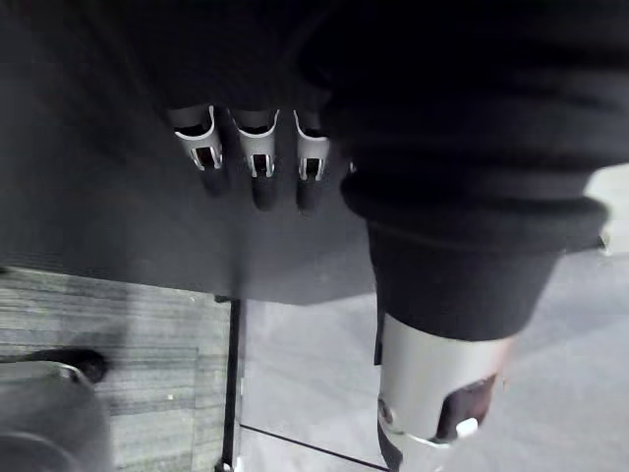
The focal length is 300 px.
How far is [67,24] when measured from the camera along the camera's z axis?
0.07m

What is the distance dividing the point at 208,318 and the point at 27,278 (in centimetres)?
36.9

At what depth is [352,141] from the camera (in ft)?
0.20

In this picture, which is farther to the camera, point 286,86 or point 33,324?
point 33,324

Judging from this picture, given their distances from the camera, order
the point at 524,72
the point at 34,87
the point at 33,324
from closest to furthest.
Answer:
the point at 524,72, the point at 34,87, the point at 33,324

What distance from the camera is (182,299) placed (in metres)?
0.75

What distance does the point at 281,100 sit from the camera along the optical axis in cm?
6.8

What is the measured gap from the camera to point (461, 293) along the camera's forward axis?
67 millimetres

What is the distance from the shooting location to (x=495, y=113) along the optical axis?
47 millimetres

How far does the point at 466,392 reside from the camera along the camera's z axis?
0.286 ft

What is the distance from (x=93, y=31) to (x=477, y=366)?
13.3 cm

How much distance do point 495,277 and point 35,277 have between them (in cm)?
73.5

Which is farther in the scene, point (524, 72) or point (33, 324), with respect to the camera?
point (33, 324)

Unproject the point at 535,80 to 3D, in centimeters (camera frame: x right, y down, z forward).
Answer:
(3.2, -2.5, 4.3)

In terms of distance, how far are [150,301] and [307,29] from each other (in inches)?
30.46

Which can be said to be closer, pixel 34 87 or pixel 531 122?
pixel 531 122

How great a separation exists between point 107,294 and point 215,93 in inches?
28.23

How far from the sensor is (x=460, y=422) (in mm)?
94

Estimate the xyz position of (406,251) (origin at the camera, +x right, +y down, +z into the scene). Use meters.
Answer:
(0.020, 0.001, 0.069)

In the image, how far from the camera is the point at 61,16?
0.07 meters

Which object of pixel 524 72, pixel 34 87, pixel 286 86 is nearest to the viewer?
pixel 524 72

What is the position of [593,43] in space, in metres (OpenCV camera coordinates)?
(0.036, -0.027, 0.038)

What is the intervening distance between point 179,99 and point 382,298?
0.07 meters
